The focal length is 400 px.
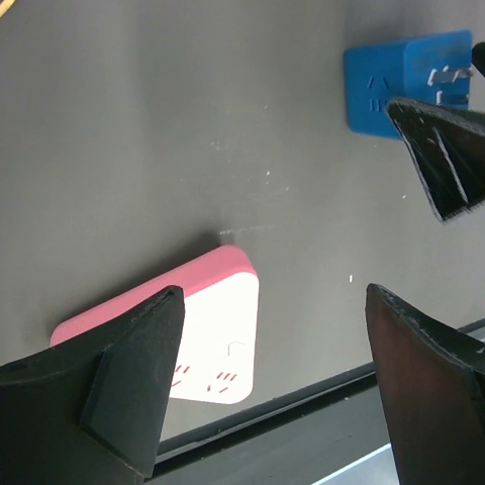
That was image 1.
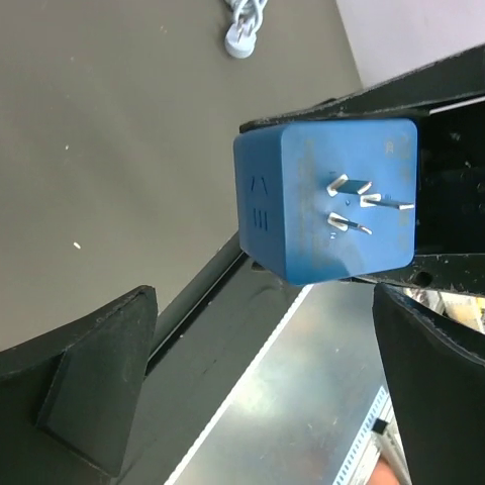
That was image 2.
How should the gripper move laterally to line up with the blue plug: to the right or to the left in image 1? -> right
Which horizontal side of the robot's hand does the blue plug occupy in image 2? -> right
